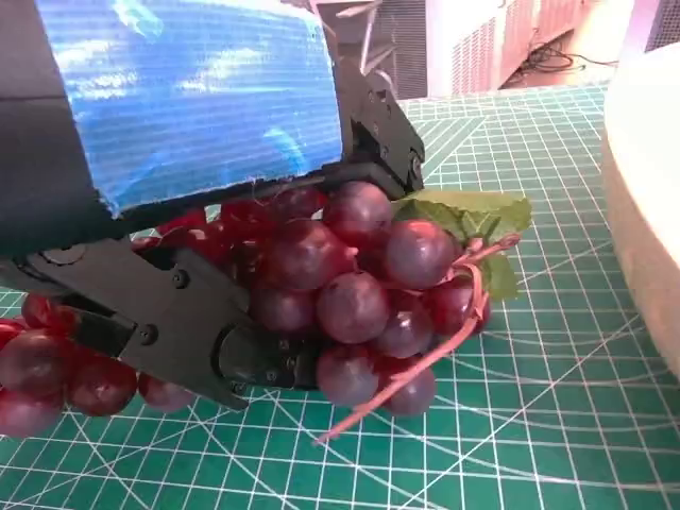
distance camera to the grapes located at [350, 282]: 4.0 in
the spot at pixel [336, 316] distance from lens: 3.9 in
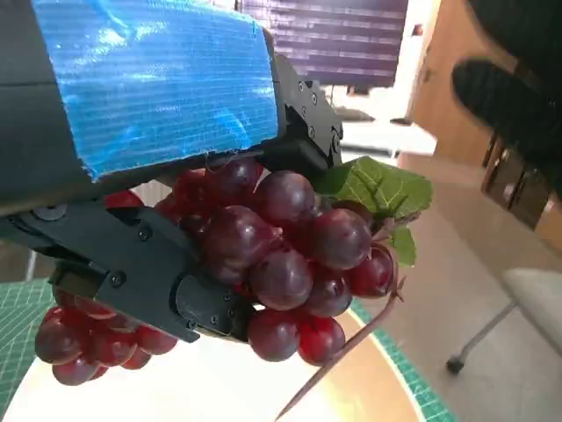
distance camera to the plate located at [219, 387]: 10.8 in
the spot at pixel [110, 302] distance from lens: 3.3 in
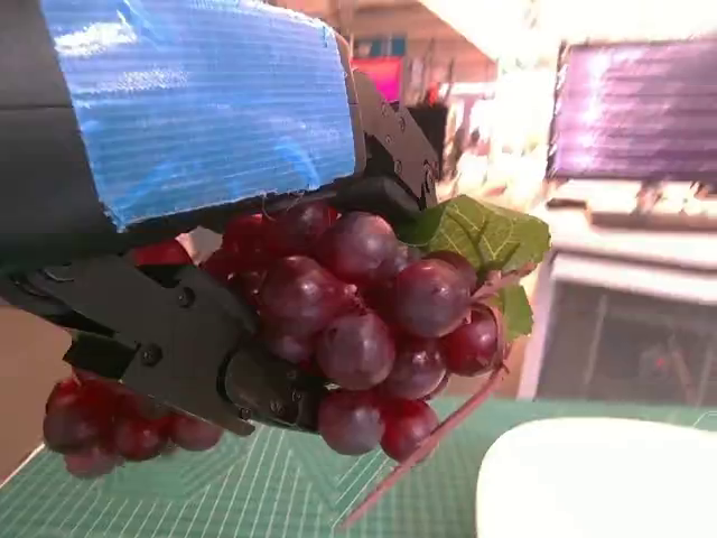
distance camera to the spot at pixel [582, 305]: 48.5 in
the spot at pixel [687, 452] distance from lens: 11.1 in
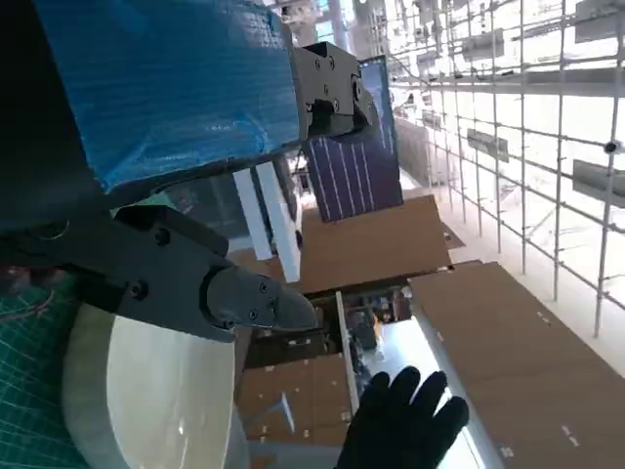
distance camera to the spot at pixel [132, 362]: 13.6 in
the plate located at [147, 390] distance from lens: 14.2 in
